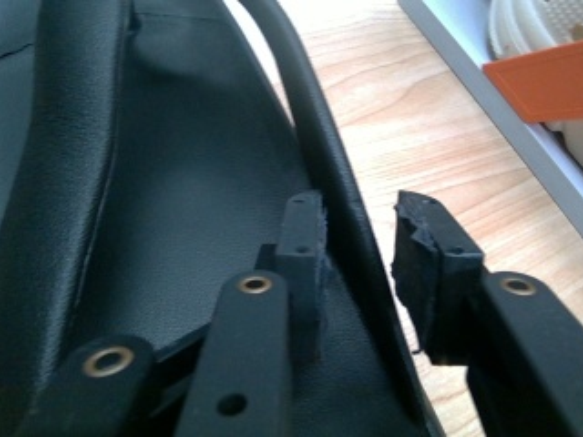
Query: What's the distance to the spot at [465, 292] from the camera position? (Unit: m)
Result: 0.077 m
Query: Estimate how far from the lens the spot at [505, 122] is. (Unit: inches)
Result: 7.3 in
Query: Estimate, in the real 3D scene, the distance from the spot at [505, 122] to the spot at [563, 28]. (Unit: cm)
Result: 4.6 cm
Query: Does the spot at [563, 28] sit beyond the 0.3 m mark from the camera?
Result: No
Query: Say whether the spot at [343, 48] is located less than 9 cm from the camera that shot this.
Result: No
